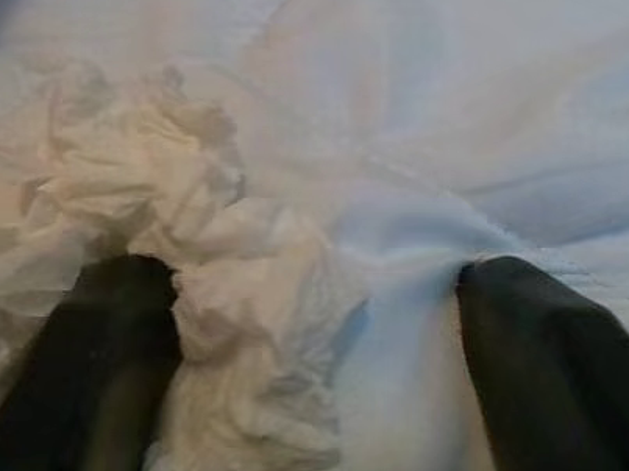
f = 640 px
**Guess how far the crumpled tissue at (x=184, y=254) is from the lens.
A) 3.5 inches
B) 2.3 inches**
A

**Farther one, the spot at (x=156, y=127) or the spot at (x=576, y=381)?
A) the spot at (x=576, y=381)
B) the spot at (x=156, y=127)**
B

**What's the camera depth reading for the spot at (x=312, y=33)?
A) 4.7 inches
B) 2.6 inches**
A

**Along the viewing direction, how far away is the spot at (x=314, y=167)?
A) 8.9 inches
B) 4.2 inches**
B

